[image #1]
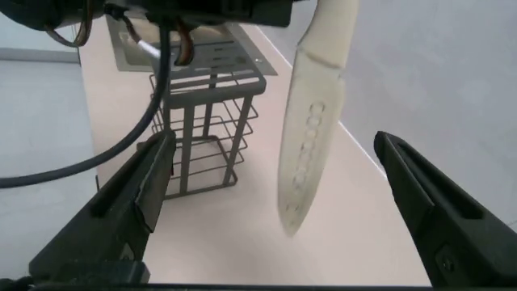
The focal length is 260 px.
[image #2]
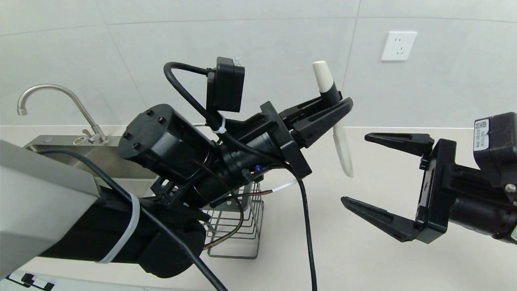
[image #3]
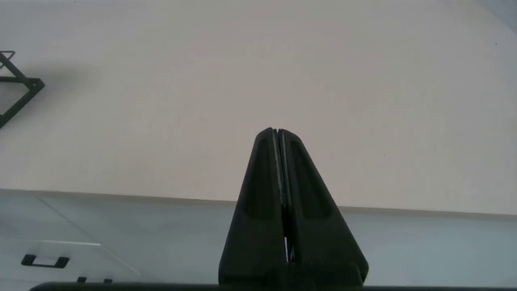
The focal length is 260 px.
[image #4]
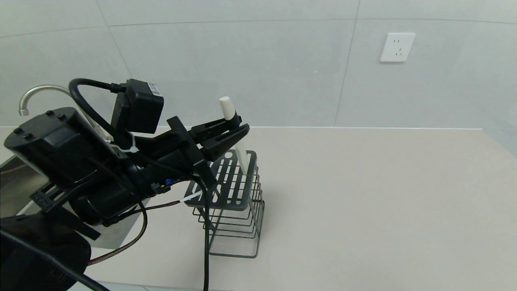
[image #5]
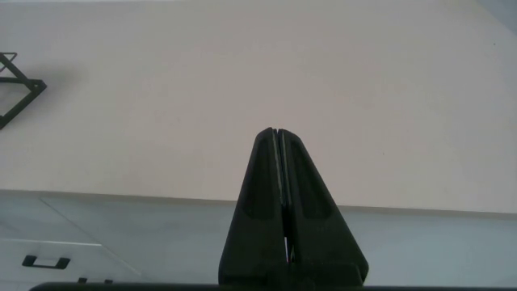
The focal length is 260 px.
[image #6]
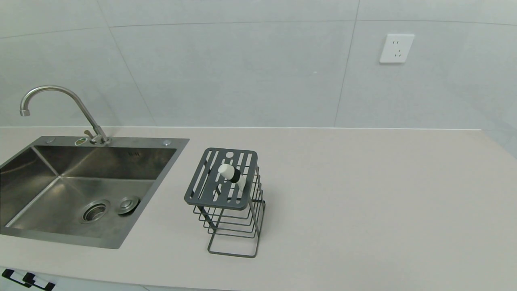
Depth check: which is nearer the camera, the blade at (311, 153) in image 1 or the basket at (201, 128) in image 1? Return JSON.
{"answer": "blade"}
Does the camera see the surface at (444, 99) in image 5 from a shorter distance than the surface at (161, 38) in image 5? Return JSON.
{"answer": true}
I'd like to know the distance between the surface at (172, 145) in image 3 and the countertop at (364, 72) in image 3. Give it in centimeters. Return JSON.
{"answer_cm": 30.3}
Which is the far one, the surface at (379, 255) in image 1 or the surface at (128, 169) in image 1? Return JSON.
{"answer": "surface at (379, 255) in image 1"}
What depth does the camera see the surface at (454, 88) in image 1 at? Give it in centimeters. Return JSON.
{"answer_cm": 44.6}
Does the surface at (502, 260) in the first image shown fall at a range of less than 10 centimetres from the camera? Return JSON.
{"answer": true}
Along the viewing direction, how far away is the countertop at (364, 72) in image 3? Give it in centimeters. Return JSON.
{"answer_cm": 40.5}
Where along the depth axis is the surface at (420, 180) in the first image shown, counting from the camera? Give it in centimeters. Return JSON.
{"answer_cm": 9.0}
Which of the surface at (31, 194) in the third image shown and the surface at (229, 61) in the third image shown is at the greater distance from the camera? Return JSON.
{"answer": "surface at (229, 61) in the third image shown"}
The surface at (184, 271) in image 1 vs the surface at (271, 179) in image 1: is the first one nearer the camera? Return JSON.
{"answer": true}
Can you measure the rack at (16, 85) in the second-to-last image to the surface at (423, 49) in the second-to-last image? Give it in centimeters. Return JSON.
{"answer_cm": 66.7}
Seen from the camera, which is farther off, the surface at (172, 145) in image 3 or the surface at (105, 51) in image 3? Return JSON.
{"answer": "surface at (105, 51) in image 3"}
